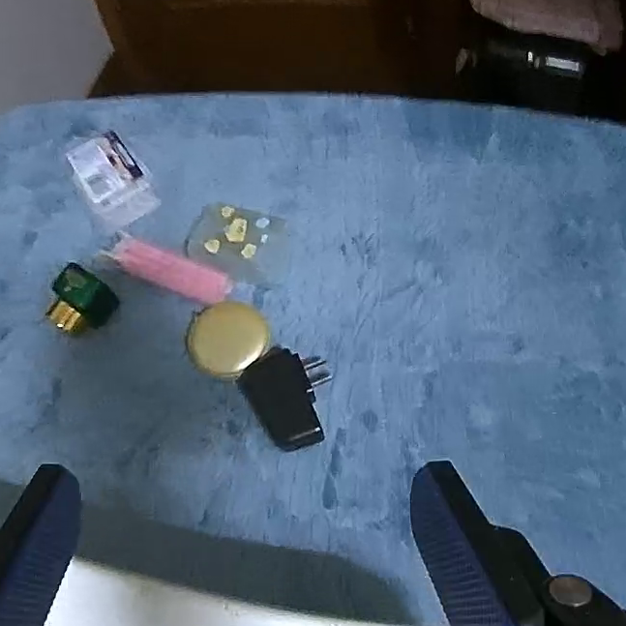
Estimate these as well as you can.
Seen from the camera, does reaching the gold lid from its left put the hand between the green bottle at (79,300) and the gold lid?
yes

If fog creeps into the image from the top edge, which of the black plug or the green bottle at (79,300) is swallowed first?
the green bottle

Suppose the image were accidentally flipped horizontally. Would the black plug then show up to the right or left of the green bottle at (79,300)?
left

